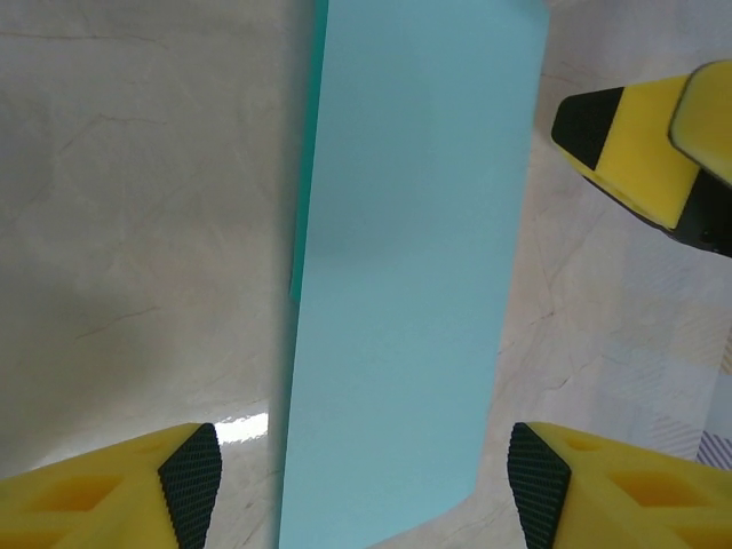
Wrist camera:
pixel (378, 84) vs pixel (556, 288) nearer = Pixel (378, 84).
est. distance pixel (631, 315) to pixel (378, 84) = 27.1 cm.
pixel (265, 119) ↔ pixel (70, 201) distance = 4.8 cm.
